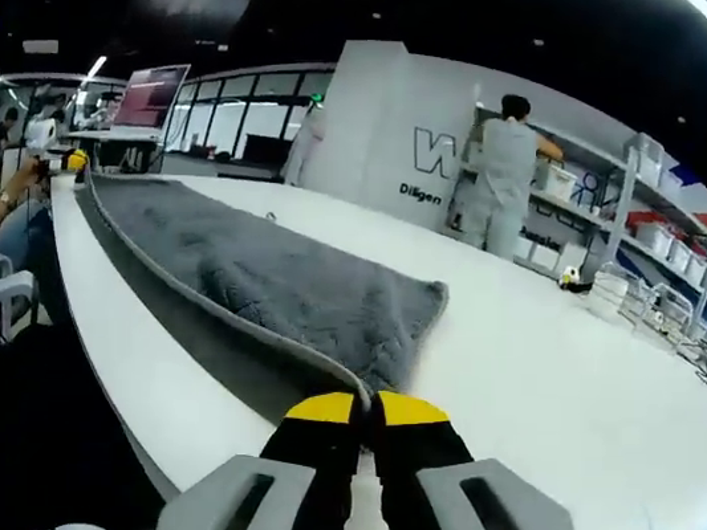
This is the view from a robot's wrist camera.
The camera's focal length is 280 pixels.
[request] Depth estimate for point [410, 180], please.
[reply] Approximately 281.3 centimetres
[request] Does the camera see point [471, 323] at a greater distance than the white table at [557, 371]?
[reply] Yes
[request] Point [307, 288] — depth?
[reply] Approximately 26.1 centimetres
[request] Which of point [437, 229] and point [592, 269] is the camera farther from?
[reply] Point [437, 229]
[request] At what distance from the camera does point [438, 78] appear?
[reply] Approximately 246.6 centimetres
[request] Guess how far point [206, 363] is from the lens.
[reply] Approximately 13.9 centimetres
